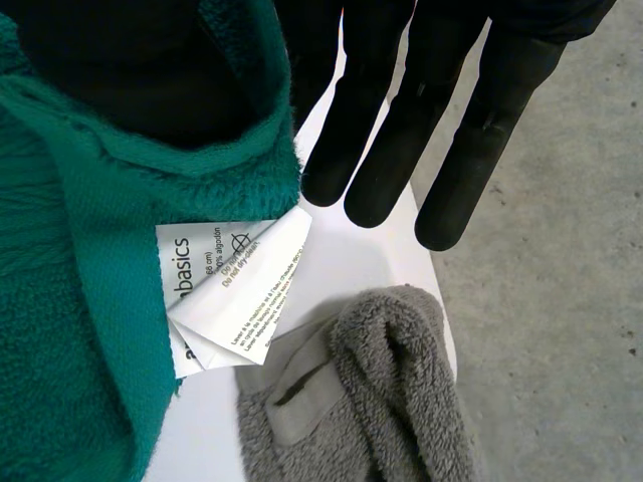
At what distance from the camera does the surface at 369,462 appear?
[A] 345 mm [B] 192 mm

B

What's the camera's distance to the surface at 425,379?
[A] 315 mm [B] 545 mm [C] 182 mm [D] 105 mm

C

Compare the surface at 397,368 with the surface at 606,253: which one is closer to the camera?
[A] the surface at 606,253 [B] the surface at 397,368

B

Please tell me the depth of the surface at 616,356 as seen from the camera.
[A] 485 mm [B] 680 mm

A

Tell me the distance between the surface at 574,357 and the surface at 397,368.
[A] 1736 mm [B] 438 mm [C] 3455 mm [D] 872 mm

B

Say whether the surface at 543,175 is located less than 740 mm from the camera that shot this.
[A] Yes [B] No

A

how far away is the surface at 606,253 from the surface at 425,379
[A] 784 mm [B] 415 mm [C] 219 mm

B

distance camera the surface at 574,357
[A] 987 mm [B] 261 mm [C] 508 mm [D] 1917 mm

C

